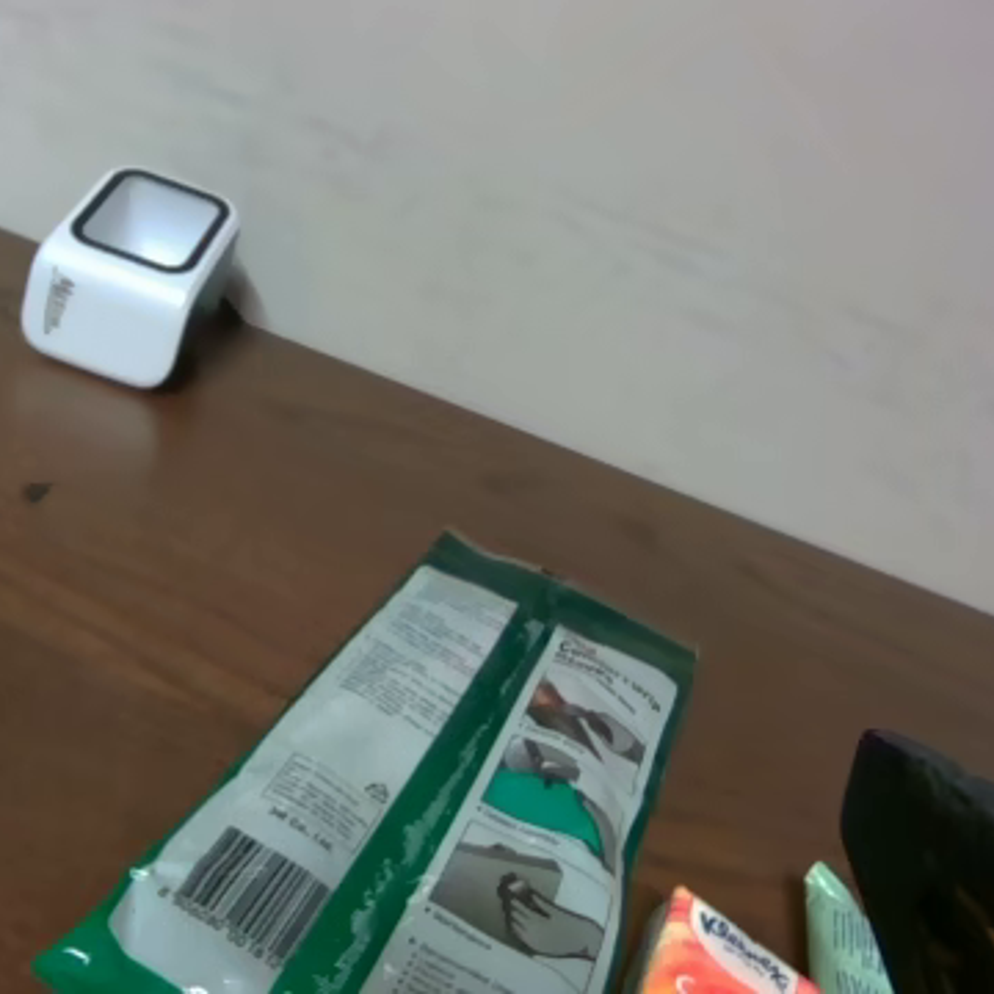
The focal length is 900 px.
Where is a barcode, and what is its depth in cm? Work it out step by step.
Position in the image: (252, 893)
Opposite edges: (199, 858), (304, 929)
Apparent span = √((304 − 199)² + (929 − 858)²) = 127 px
Real span ≈ 3.6 cm
Depth = focal length × real span ÷ apparent span = 900 × 3.6 ÷ 127 = 25.5 cm
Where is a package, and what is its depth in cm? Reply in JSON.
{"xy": [398, 860], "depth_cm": 27.7}
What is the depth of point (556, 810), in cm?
30.7
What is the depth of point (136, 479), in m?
0.43
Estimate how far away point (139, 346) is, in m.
0.48
